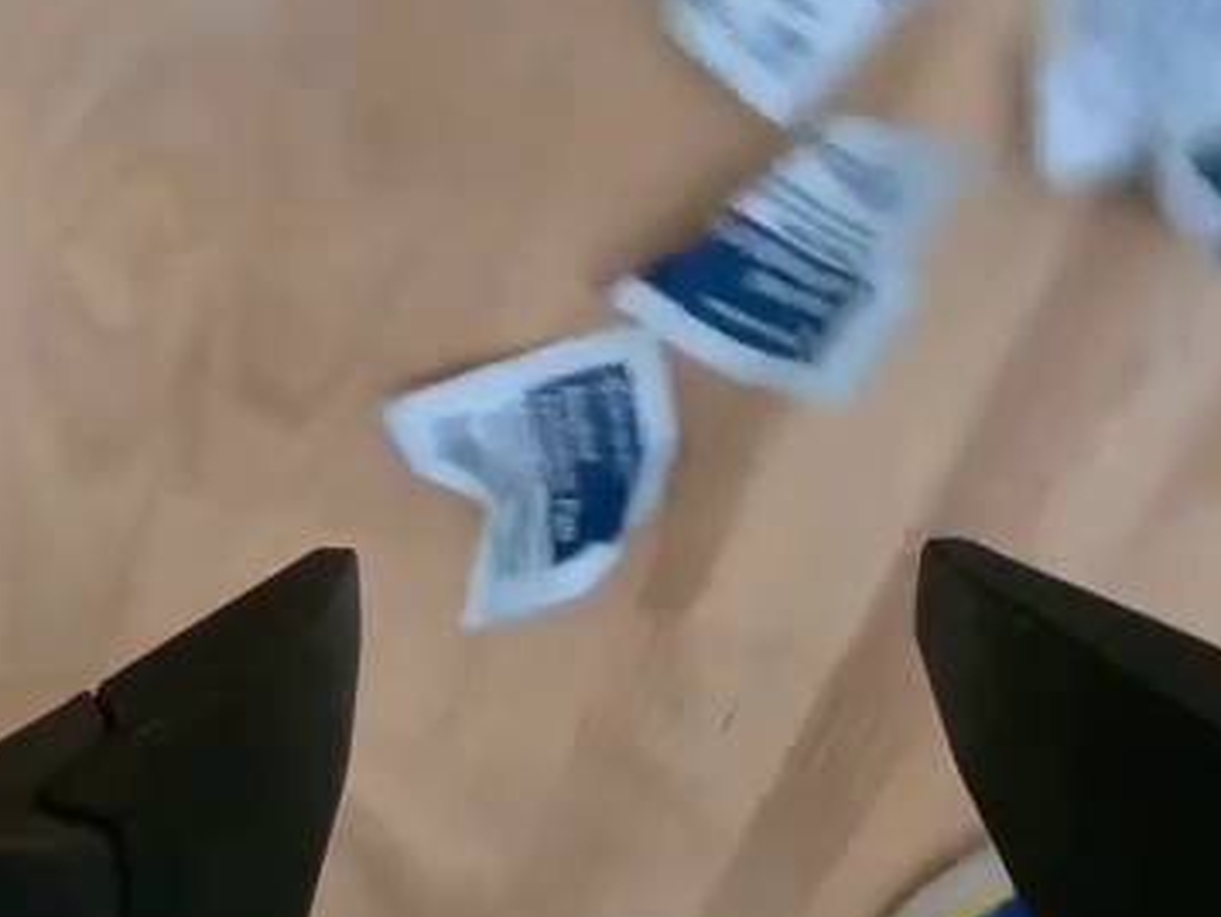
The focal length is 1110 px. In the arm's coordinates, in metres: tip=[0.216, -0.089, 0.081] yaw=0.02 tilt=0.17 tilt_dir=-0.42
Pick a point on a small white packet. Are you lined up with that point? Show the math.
Small white packet: pixel (538, 432)
Where the gripper would land: (514, 299)
Gap right in the image ≈ 0.004 m
Gap up in the image ≈ -0.024 m
Image right, in the arm's axes = (cos(yaw), sin(yaw)) = (cos(0.02), sin(0.02)) = (1.000, 0.020)
Image up, in the arm's axes = (-sin(yaw), cos(yaw)) = (-0.020, 1.000)
Move = gap right × image right + gap up × image up = 0.004 × (1.000, 0.020) + (-0.024) × (-0.020, 1.000) = (0.004, -0.024) m
Target = tip + move = (0.216, -0.089) + (0.004, -0.024) = (0.220, -0.113) m
Length of the move = √(0.004² + (-0.024)²) = 0.024 m
Lined up (within 0.02 m)? 0.024 ≥ 0.02, so no
